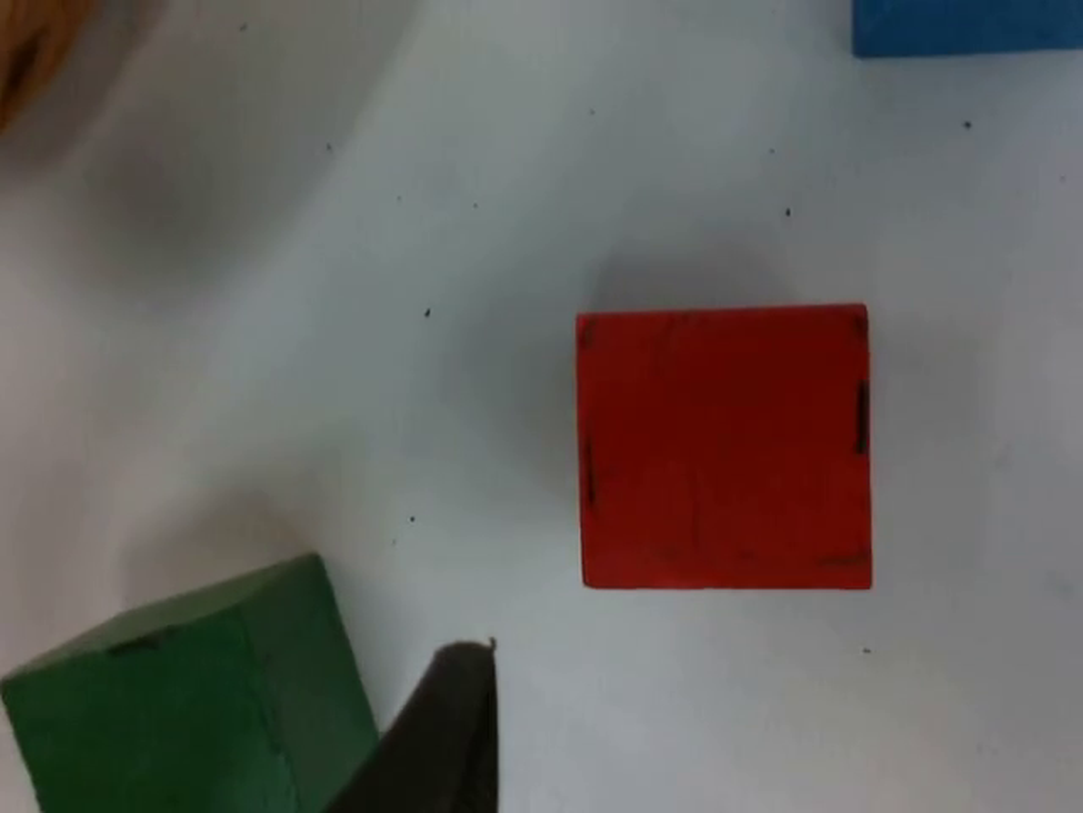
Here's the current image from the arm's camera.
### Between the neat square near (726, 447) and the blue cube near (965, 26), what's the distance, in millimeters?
95

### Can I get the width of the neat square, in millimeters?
49

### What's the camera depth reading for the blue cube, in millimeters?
197

